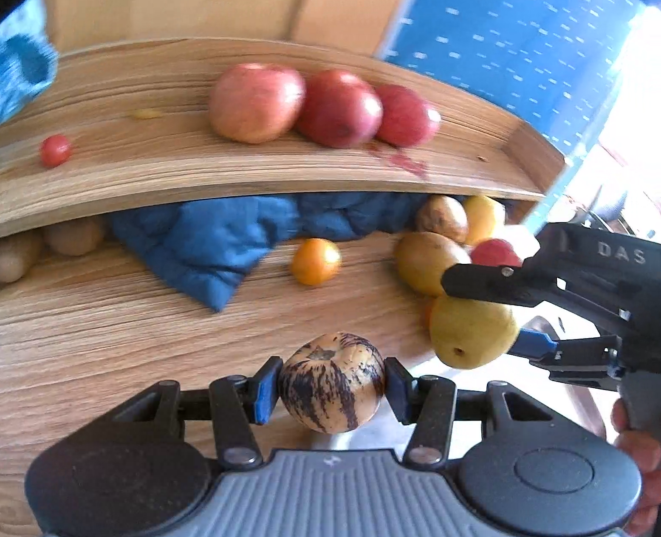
Where in the image do you see a blue padded cloth, and how far from the camera (in cm)?
Answer: 211,244, 19.1 centimetres
